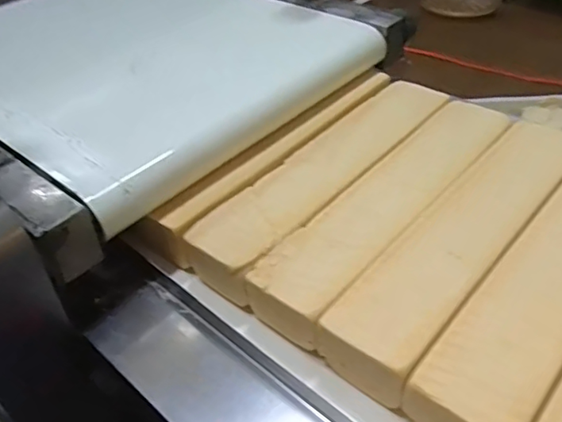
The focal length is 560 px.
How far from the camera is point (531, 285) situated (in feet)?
1.431

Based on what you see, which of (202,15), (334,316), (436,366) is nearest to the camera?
(436,366)

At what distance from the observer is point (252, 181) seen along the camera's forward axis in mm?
562

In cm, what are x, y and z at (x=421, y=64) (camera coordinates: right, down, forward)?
(64.5, -67.4, 256.1)

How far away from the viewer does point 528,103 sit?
1.731 metres

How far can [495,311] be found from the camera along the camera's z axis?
0.419 meters

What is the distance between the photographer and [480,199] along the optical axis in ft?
1.696

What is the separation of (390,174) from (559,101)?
142.9cm

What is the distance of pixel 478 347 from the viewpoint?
0.396 metres

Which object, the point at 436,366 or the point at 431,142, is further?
the point at 431,142

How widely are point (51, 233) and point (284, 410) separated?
0.757 feet

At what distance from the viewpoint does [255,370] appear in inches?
17.82

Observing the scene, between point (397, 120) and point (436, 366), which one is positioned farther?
point (397, 120)

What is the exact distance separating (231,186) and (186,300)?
0.121m

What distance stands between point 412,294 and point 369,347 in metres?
0.061

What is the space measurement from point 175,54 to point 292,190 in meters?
0.652

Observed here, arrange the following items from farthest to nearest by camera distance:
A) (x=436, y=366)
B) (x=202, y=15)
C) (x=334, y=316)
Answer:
(x=202, y=15), (x=334, y=316), (x=436, y=366)

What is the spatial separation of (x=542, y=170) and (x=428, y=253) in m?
0.170

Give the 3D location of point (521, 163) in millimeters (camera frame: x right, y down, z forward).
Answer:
(240, -47, 556)

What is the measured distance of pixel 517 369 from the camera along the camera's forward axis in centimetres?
38.1

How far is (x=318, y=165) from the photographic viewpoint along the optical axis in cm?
57.4

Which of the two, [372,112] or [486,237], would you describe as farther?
[372,112]

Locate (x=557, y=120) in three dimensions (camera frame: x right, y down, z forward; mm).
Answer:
(806, -263, 1622)
